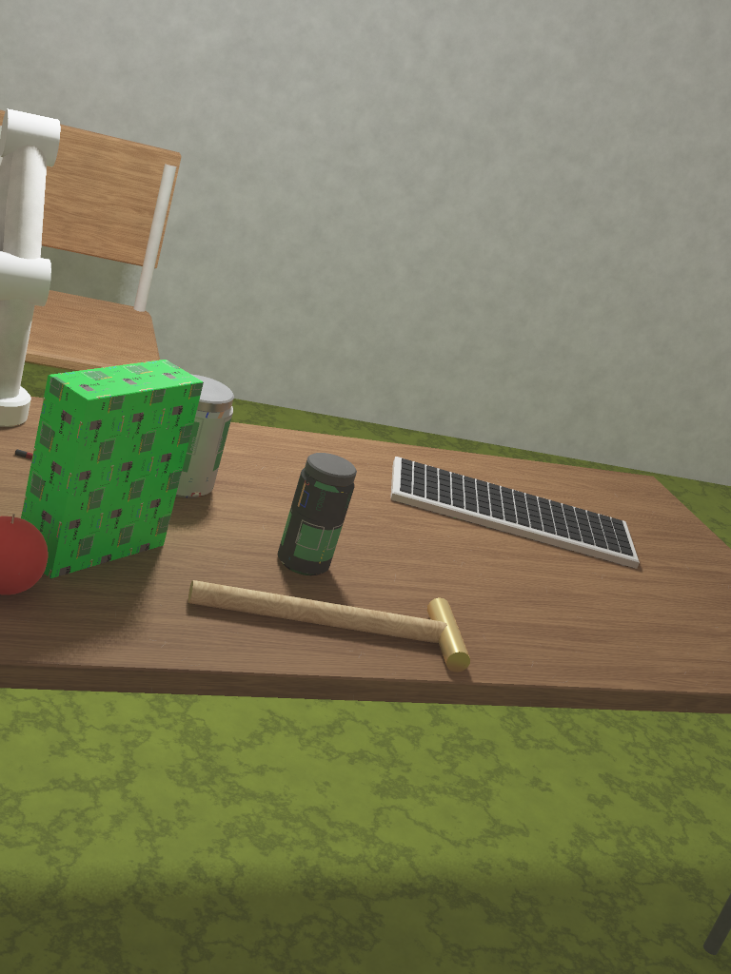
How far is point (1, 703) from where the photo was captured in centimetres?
229.2

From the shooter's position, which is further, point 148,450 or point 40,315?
point 40,315

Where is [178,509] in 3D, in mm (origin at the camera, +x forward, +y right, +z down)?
(1514, -227, 27)

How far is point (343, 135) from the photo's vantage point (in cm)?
362.7

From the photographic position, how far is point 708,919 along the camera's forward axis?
2310mm

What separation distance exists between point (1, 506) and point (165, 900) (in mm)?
860

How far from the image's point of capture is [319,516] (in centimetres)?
141.7

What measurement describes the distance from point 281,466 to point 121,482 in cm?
42.3

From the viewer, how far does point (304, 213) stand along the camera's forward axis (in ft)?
12.173

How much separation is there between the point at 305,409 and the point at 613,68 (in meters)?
1.400

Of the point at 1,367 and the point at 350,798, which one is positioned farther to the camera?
the point at 350,798

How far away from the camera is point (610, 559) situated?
173.1 cm

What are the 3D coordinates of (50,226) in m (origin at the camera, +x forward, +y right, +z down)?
(2.895, -0.731, -0.605)

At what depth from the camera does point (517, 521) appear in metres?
1.733

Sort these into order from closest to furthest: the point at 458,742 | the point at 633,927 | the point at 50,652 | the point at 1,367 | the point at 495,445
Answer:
the point at 50,652 → the point at 1,367 → the point at 633,927 → the point at 458,742 → the point at 495,445

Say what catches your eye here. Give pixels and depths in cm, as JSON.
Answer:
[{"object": "jar", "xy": [317, 514], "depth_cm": 141.6}, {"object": "box", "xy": [108, 461], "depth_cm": 128.1}]

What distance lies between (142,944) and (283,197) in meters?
2.369

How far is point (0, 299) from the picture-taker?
1.515 metres
